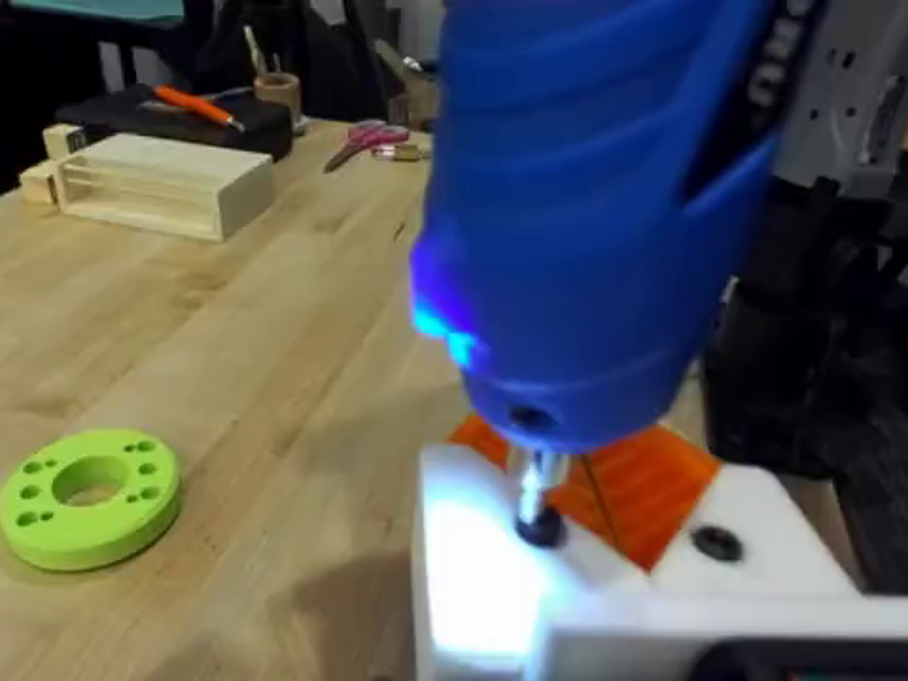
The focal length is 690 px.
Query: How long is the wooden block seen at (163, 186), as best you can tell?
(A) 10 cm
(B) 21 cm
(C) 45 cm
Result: (B) 21 cm
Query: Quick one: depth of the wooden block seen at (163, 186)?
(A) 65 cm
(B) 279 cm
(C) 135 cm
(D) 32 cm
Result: (A) 65 cm
